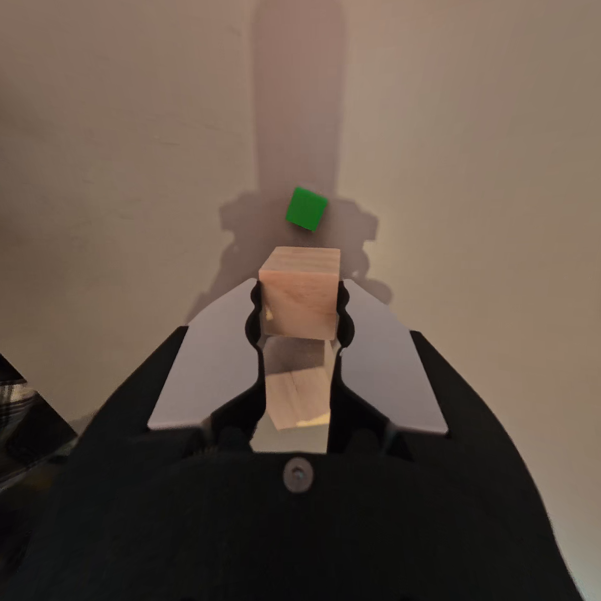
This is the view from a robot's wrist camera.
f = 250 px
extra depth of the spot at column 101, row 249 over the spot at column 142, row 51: 55 mm.
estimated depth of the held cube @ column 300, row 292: 125 mm.
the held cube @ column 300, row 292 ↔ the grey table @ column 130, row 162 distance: 146 mm.
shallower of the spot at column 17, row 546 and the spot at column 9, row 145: The spot at column 9, row 145.
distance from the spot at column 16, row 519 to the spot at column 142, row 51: 618 mm.
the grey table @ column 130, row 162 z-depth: 164 mm.
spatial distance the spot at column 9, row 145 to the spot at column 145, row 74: 110 mm.
